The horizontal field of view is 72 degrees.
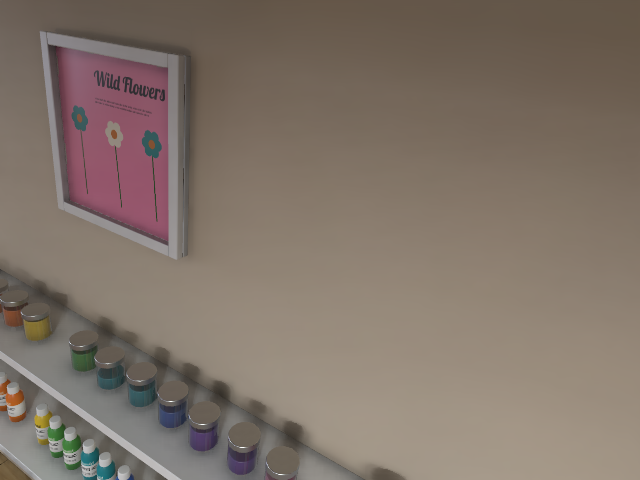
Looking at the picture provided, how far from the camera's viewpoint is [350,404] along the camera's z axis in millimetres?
676

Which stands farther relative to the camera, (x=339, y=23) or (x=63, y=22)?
(x=63, y=22)

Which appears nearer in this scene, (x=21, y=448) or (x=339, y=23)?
(x=339, y=23)

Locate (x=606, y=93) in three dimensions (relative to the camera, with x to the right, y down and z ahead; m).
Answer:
(0.267, -0.136, 0.412)

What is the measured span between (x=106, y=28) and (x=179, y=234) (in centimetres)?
34.5

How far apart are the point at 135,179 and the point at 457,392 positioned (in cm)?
60.5

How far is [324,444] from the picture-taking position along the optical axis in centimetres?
72.9

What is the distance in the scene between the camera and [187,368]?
0.855m

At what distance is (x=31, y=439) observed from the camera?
1027 mm

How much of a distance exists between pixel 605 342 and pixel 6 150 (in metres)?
1.130

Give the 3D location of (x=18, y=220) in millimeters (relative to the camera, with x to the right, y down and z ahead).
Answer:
(-688, -45, 1010)

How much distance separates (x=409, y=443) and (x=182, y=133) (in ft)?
1.860

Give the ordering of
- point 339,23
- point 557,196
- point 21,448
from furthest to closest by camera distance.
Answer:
point 21,448, point 339,23, point 557,196

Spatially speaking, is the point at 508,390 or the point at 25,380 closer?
the point at 508,390

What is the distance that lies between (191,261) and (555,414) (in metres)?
0.579

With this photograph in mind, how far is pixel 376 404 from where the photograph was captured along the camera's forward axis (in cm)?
65.1

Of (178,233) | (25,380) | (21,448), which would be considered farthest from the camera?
(25,380)

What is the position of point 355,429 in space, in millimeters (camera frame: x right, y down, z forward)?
(55, 294, 686)

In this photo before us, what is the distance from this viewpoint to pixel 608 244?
446 millimetres

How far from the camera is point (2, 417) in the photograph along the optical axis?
3.515ft

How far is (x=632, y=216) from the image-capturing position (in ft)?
1.409

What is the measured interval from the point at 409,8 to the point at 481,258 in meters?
0.288

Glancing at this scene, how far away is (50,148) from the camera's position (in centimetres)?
87.0
